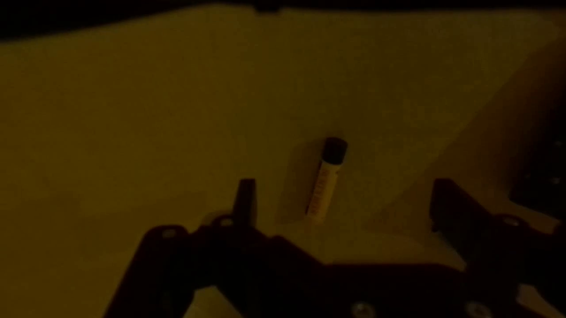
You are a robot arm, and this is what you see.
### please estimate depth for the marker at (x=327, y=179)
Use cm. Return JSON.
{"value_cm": 24.6}

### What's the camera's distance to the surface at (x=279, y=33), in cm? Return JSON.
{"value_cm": 21.2}

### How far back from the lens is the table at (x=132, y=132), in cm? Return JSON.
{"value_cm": 24.1}

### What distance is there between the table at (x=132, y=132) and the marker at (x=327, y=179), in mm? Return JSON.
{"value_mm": 149}

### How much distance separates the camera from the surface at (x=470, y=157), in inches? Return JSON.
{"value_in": 9.6}

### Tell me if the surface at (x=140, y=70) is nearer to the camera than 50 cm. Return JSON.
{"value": true}

